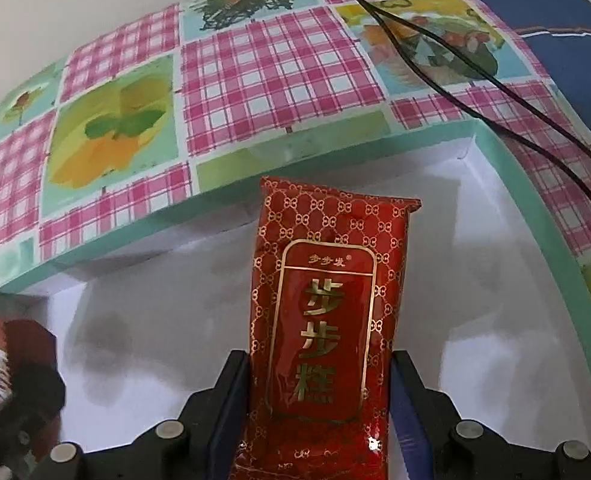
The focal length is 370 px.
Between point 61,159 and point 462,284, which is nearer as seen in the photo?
point 462,284

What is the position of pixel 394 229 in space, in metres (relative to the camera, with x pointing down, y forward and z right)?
(-0.004, 0.122, 0.033)

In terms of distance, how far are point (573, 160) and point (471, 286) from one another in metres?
0.116

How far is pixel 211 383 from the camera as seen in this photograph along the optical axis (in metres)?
0.157

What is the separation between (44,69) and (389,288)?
414mm

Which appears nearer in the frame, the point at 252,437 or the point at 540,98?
the point at 252,437

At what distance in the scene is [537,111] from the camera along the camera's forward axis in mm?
182

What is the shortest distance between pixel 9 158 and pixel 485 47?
40.3cm

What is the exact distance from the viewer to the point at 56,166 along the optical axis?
0.235 m

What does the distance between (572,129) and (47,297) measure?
35.3cm

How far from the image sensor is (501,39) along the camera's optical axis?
0.734ft

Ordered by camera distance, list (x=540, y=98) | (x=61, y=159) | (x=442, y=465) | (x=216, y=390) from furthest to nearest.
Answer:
(x=61, y=159) → (x=540, y=98) → (x=216, y=390) → (x=442, y=465)

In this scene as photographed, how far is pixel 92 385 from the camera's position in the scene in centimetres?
16.5

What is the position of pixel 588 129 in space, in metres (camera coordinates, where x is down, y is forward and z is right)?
(-0.080, 0.185, 0.197)

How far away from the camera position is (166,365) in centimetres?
16.4

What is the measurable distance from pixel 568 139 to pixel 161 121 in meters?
0.267

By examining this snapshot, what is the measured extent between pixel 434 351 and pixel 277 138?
14.3 cm

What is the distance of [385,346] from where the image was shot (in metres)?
0.111

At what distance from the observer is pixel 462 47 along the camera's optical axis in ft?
0.725

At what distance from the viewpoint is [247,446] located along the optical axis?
0.106 meters

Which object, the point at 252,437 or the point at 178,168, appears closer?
the point at 252,437

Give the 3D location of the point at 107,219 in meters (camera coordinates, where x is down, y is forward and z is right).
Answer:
(-0.014, 0.209, -0.117)

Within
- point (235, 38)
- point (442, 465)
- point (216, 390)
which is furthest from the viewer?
point (235, 38)
